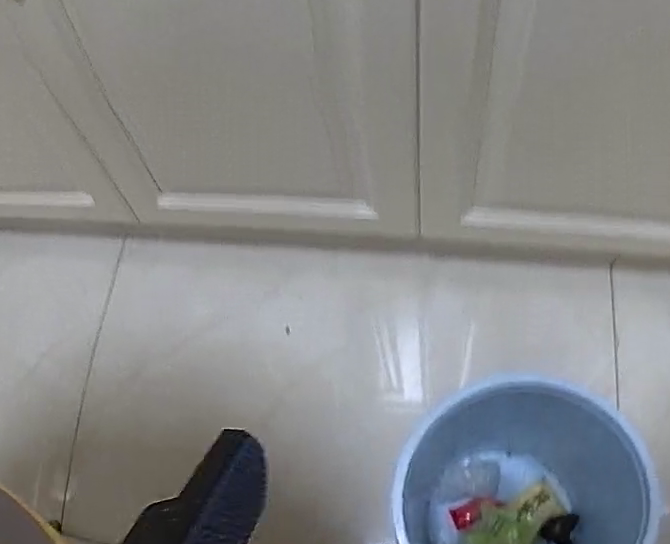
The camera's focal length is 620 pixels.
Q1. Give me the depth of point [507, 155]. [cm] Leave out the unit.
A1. 62.4

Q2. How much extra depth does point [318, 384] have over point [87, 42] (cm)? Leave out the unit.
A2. 28.0

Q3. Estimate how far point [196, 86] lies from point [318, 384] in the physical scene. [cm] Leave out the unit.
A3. 41.5

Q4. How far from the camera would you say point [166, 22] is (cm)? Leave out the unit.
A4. 52.8

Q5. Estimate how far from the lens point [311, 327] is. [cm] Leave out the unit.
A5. 87.5

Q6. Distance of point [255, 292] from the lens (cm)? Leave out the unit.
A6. 91.1

